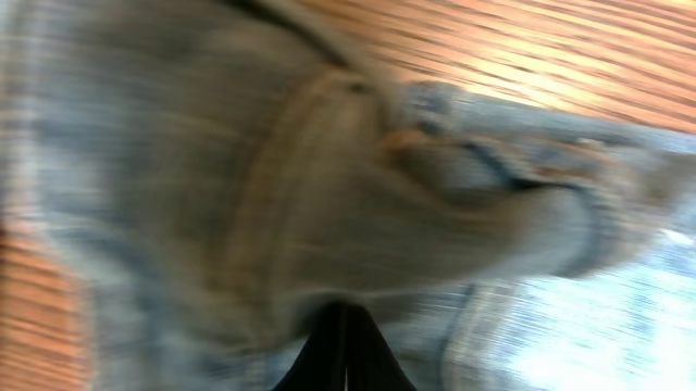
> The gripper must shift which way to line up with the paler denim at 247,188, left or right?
The lateral correction needed for the paler denim at 247,188 is to the left.
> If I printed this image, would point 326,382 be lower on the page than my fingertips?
Yes.
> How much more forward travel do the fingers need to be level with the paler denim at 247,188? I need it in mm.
The remaining forward travel before the fingers are even with the paler denim at 247,188 is 35 mm.
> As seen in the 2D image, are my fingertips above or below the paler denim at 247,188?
In the 2D image, the fingertips are below the paler denim at 247,188.
